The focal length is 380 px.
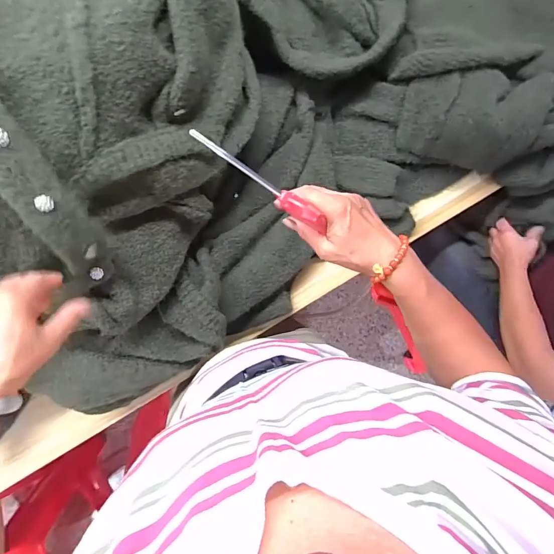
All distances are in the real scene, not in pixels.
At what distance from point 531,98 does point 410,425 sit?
0.577 metres

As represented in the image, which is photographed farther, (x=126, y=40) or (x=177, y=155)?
(x=177, y=155)

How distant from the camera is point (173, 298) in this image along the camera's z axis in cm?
55.3

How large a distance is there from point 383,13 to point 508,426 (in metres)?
0.583

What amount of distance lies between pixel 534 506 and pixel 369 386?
0.126 meters

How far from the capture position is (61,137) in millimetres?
364

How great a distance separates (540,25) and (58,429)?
3.494ft

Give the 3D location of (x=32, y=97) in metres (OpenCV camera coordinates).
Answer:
(-0.219, -0.161, 0.342)

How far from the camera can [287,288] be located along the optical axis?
26.20 inches

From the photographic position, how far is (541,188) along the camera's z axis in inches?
25.85

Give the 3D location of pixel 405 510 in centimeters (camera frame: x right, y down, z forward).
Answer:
(7.2, 13.2, 21.6)

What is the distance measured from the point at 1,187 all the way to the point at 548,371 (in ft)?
2.484

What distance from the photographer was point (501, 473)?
23.5 cm

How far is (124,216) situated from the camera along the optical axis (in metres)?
0.449

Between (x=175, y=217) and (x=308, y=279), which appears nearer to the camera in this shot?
(x=175, y=217)

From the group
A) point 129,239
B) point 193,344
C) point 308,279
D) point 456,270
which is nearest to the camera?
point 129,239

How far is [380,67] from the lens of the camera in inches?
24.31

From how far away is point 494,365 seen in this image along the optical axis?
0.407 meters

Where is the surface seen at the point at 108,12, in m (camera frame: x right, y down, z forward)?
(-0.155, -0.243, 0.351)

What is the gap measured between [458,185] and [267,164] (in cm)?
36.1

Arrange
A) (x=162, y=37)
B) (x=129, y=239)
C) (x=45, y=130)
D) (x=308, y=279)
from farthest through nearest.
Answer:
(x=308, y=279) → (x=129, y=239) → (x=162, y=37) → (x=45, y=130)

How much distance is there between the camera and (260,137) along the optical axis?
0.600m

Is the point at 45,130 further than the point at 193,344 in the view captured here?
No
